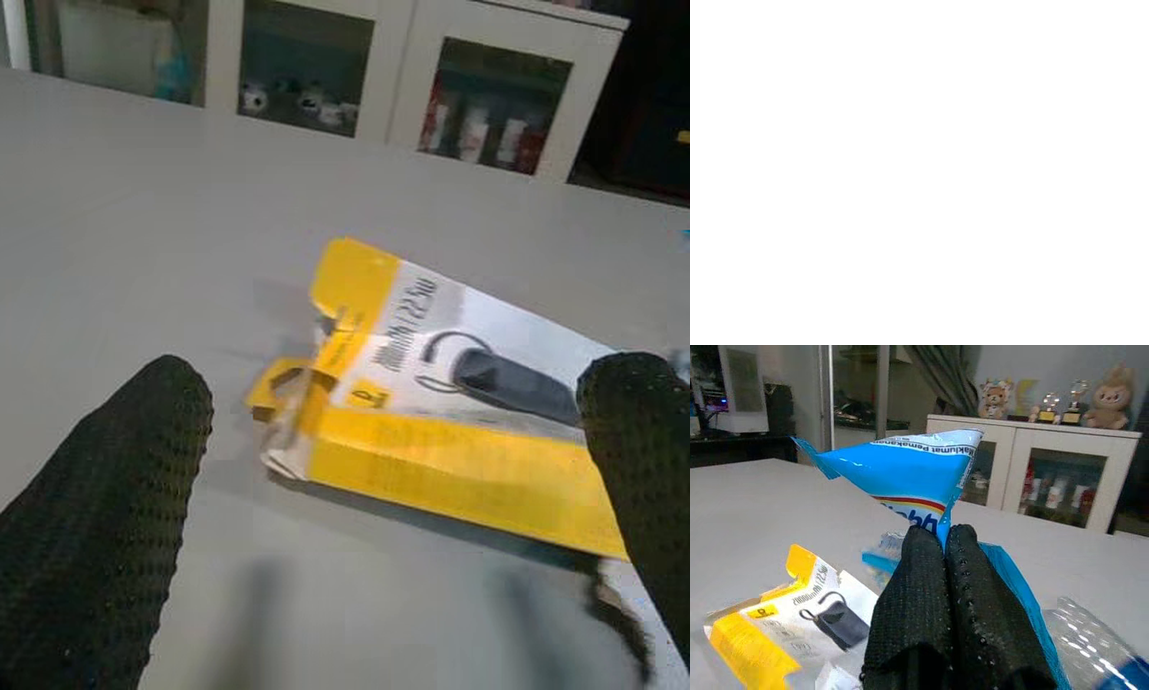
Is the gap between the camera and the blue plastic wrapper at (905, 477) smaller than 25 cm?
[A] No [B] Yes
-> [B]
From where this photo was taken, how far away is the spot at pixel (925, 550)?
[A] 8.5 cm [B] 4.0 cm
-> [A]
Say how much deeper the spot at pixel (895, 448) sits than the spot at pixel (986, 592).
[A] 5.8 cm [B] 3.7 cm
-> [B]
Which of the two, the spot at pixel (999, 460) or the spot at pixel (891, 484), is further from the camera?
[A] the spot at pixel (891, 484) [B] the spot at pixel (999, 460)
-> [B]
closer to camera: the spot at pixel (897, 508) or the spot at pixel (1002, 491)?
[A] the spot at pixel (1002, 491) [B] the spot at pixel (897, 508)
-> [B]
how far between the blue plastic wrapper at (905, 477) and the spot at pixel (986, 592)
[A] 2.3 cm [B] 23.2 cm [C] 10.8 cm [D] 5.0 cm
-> [D]
